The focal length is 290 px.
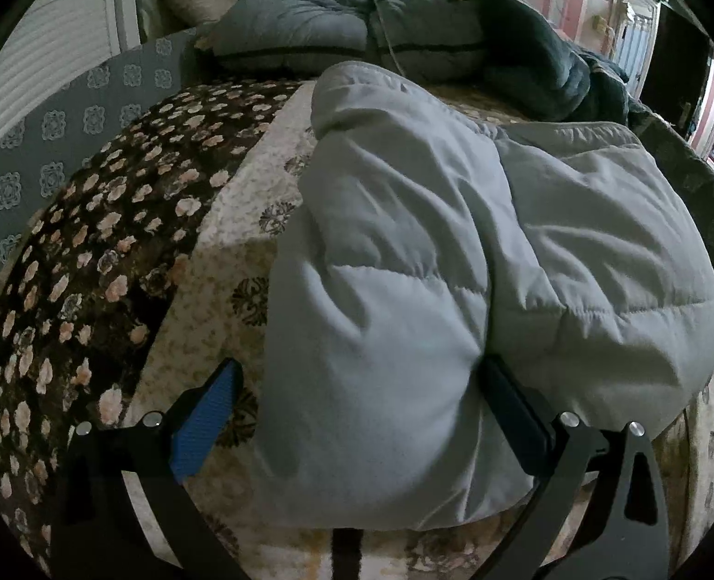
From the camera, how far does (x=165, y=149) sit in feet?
1.382

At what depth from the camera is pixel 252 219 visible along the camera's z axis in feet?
1.033

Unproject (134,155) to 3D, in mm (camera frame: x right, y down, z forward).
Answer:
(-458, -274, 408)

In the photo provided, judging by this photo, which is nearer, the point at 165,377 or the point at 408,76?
the point at 165,377

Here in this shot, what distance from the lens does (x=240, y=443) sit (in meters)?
0.174

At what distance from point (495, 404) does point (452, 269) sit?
2.20 inches

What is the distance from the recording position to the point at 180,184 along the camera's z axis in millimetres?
359

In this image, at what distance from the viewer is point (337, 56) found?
0.601 meters

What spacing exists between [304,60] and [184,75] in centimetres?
36.7

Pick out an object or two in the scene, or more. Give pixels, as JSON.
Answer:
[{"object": "dark teal blanket", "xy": [553, 74]}, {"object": "brown flowered blanket", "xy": [95, 263]}, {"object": "pale grey puffy jacket", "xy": [405, 272]}]

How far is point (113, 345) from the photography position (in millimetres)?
210

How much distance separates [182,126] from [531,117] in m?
0.925

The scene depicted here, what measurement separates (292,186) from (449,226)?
0.295 m

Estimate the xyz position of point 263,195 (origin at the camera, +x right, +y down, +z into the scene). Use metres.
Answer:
(-0.120, -0.122, 0.342)

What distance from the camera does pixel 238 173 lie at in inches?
14.64

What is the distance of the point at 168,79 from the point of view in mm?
488

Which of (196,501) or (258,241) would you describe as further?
(258,241)

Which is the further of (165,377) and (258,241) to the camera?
(258,241)
